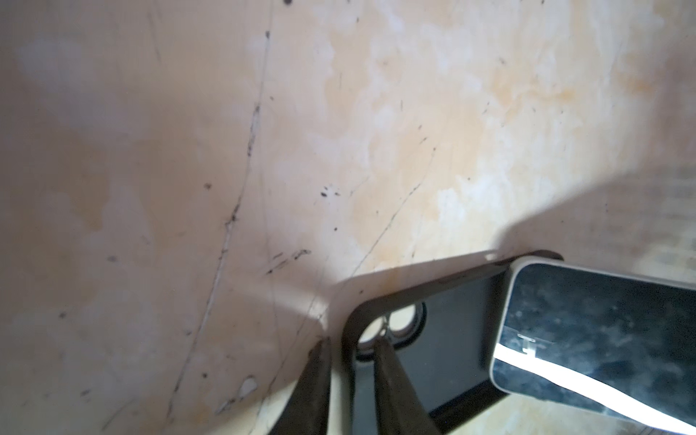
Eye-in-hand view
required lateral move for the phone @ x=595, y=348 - right
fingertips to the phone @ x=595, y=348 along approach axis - 16 mm
